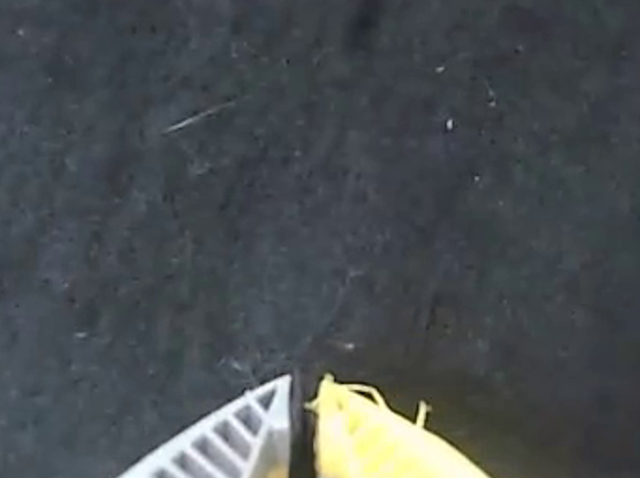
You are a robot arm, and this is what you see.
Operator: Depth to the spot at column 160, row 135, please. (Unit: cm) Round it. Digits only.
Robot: 15
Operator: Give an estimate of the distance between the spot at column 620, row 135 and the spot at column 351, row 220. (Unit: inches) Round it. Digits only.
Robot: 2
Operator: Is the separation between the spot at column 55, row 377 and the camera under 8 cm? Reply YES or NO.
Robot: NO
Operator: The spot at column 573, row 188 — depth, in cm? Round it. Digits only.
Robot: 15
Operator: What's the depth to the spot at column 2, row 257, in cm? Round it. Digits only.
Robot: 15
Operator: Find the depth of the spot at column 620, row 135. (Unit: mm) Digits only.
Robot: 154
